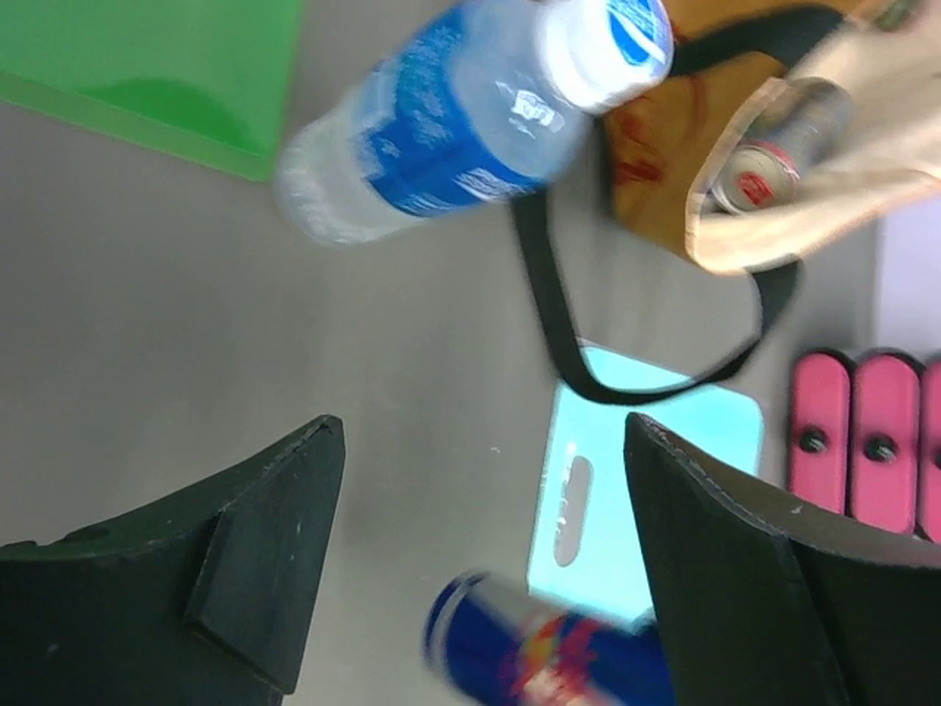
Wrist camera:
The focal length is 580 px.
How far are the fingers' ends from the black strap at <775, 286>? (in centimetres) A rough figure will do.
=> 24 centimetres from the fingertips.
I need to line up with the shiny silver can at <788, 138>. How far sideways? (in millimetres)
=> 206 millimetres to the right to line up with the shiny silver can at <788, 138>.
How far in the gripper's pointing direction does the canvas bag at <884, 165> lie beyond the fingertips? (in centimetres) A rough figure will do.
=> Around 24 centimetres forward.
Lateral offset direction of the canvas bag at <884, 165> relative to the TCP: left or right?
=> Looks like right.
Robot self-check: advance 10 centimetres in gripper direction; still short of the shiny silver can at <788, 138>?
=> yes
